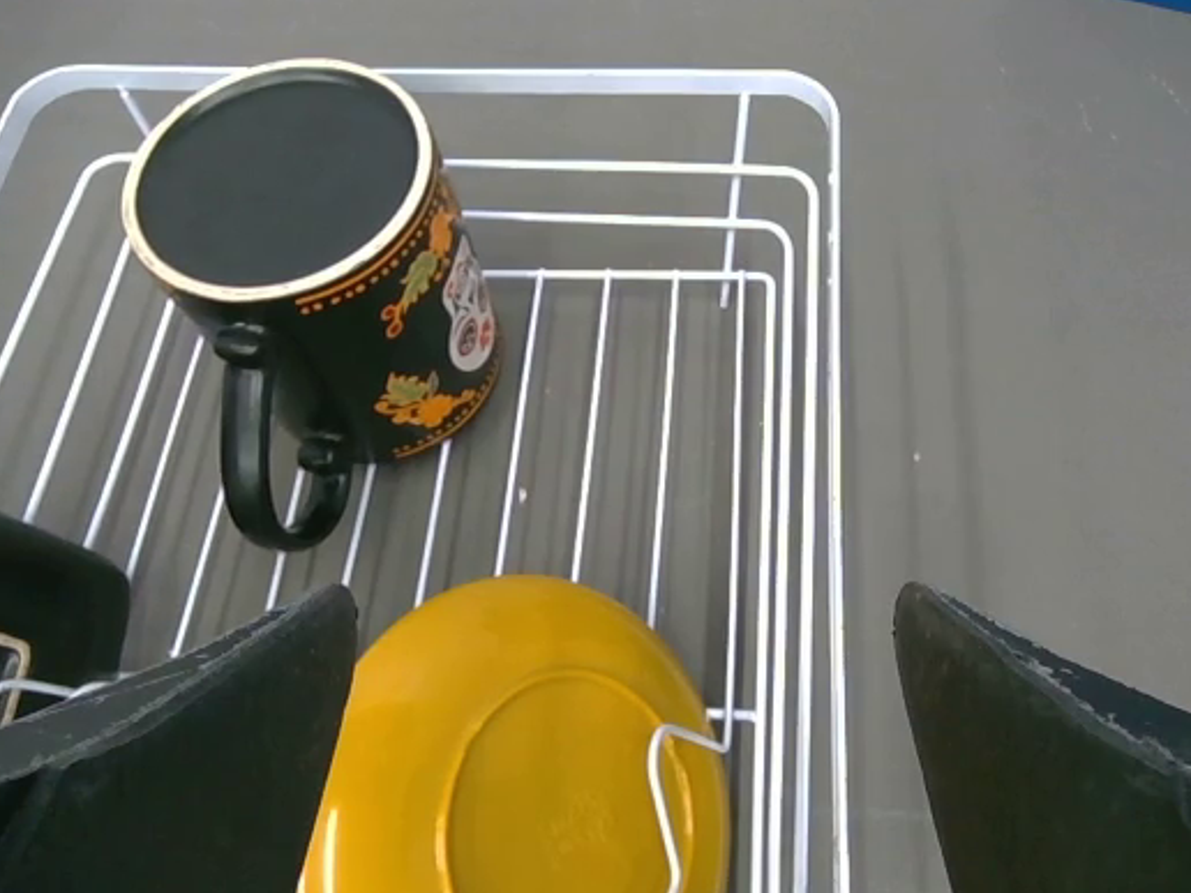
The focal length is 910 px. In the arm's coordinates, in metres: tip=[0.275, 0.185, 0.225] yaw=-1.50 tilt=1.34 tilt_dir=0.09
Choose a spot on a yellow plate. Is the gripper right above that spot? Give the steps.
Yellow plate: pixel (485, 882)
Going straight down, the gripper lands at: (660, 751)
Offset right in the image: about -0.043 m
Offset up in the image: about -0.038 m
Image right, in the arm's axes = (cos(yaw), sin(yaw)) = (cos(-1.50), sin(-1.50)) = (0.071, -0.997)
Image up, in the arm's axes = (-sin(yaw), cos(yaw)) = (0.997, 0.071)
Move = offset right * image right + offset up * image up = -0.043 * (0.071, -0.997) + (-0.038) * (0.997, 0.071) = (-0.041, 0.040) m
New position = tip + move = (0.275, 0.185) + (-0.041, 0.040) = (0.234, 0.225) m
Length of the move = sqrt((-0.041)^2 + 0.040^2) = 0.057 m
Lined up (within 0.02 m)? 0.057 >= 0.02, so no
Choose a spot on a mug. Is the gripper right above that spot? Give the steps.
Mug: pixel (289, 201)
Going straight down, the gripper lands at: (660, 751)
Offset right in the image: about -0.114 m
Offset up in the image: about 0.157 m
Image right, in the arm's axes = (cos(yaw), sin(yaw)) = (cos(-1.50), sin(-1.50)) = (0.071, -0.997)
Image up, in the arm's axes = (-sin(yaw), cos(yaw)) = (0.997, 0.071)
Move = offset right * image right + offset up * image up = -0.114 * (0.071, -0.997) + 0.157 * (0.997, 0.071) = (0.148, 0.125) m
New position = tip + move = (0.275, 0.185) + (0.148, 0.125) = (0.423, 0.310) m
Length of the move = sqrt(0.148^2 + 0.125^2) = 0.194 m
Lined up (within 0.02 m)? 0.194 >= 0.02, so no
